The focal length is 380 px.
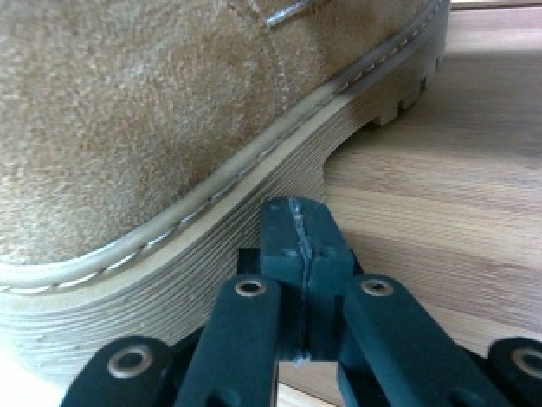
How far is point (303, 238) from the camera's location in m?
0.09

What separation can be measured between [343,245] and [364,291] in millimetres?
15

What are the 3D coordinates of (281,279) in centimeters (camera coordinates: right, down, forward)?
(0.2, 1.6, 8.0)

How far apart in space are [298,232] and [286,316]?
1.9 centimetres

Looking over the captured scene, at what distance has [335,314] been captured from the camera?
0.270ft

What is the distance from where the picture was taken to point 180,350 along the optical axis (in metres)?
0.07

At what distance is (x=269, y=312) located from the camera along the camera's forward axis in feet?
0.21

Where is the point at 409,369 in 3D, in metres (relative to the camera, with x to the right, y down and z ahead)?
(0.020, 0.024, 0.054)

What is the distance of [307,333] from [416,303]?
0.03 m

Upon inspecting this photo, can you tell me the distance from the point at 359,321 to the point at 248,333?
0.80 inches

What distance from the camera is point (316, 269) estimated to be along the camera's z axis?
79mm

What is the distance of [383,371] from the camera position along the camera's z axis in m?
0.06

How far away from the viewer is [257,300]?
0.225ft

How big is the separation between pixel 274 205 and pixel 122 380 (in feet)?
0.22

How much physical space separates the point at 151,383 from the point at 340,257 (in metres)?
0.04

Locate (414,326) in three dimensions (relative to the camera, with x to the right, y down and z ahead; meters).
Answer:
(0.024, 0.020, 0.062)

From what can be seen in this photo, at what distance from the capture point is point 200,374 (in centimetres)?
5.3

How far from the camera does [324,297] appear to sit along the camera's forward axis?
81 mm
